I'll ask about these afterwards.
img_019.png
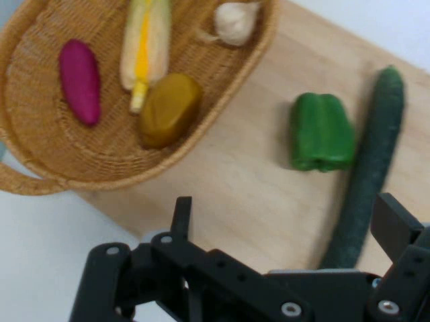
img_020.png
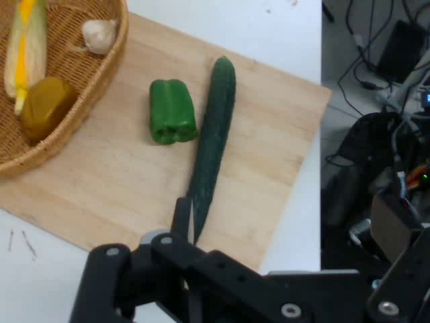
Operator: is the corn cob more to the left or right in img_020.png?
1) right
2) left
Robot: 2
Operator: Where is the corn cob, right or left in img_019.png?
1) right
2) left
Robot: 2
